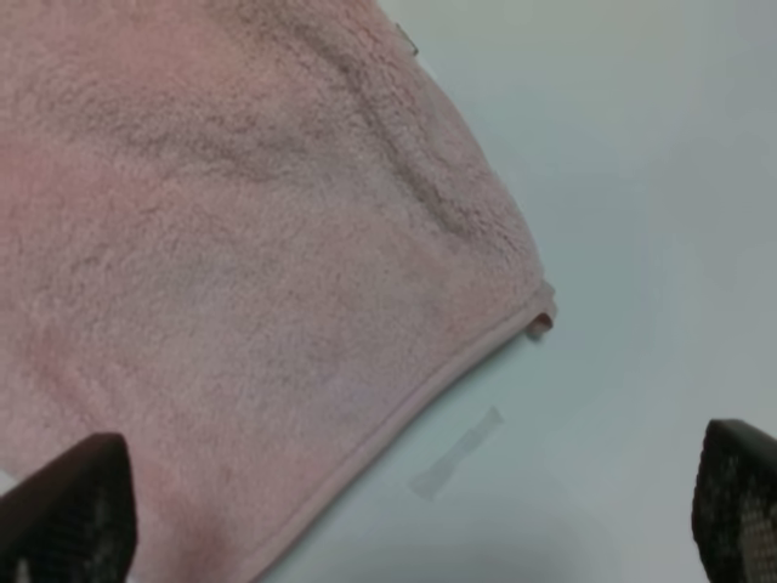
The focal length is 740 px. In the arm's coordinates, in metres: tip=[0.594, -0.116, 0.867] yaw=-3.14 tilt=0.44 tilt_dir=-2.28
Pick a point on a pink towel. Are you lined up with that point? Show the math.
Pink towel: at (265, 243)
Going straight down, the gripper lands at: (287, 372)
Offset right in the picture ≈ -0.007 m
Offset up in the picture ≈ 0.038 m
Picture right, in the arm's axes = (cos(yaw), sin(yaw)) = (cos(-3.14), sin(-3.14)) = (-1.000, -0.002)
Picture up, in the arm's axes = (-sin(yaw), cos(yaw)) = (0.002, -1.000)
Move = offset right × picture right + offset up × picture up = -0.007 × (-1.000, -0.002) + 0.038 × (0.002, -1.000) = (0.007, -0.038) m
Goal = tip + move = (0.594, -0.116) + (0.007, -0.038) = (0.601, -0.154) m
Length of the move = √(0.007² + (-0.038)²) = 0.039 m
Lined up (within 0.02 m)? 0.039 ≥ 0.02, so no
